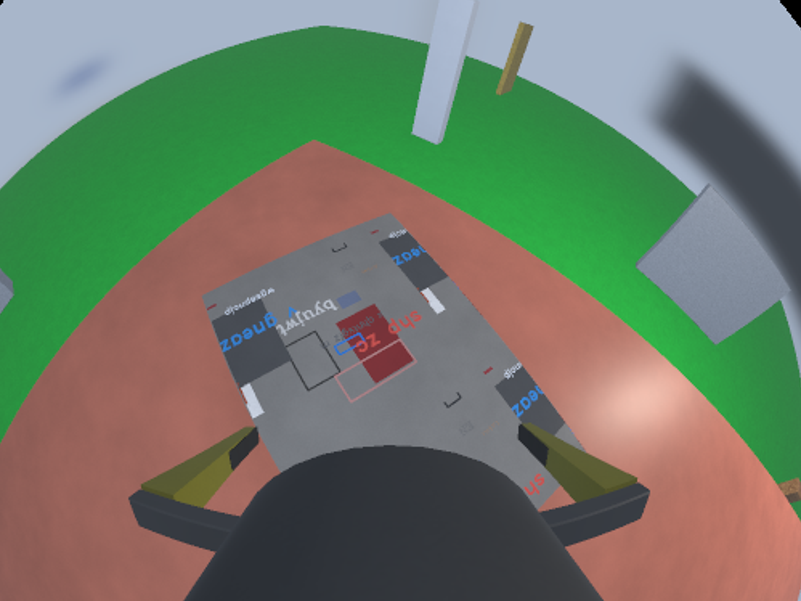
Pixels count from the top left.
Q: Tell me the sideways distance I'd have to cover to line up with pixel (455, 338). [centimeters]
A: The horizontal offset in the image from the tool tip to pixel (455, 338) is 3.9 cm right.
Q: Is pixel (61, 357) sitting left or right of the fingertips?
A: The side of the gripper that pixel (61, 357) is on is the left.
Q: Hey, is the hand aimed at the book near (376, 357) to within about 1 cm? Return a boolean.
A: false
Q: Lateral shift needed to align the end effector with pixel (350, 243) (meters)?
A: The lateral offset of pixel (350, 243) from the gripper fingertips is 0.025 m left.
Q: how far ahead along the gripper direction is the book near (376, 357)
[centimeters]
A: The along-axis distance from the fingertips to the book near (376, 357) works out to 5.9 cm.
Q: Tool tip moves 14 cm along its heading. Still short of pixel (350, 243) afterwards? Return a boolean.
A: false
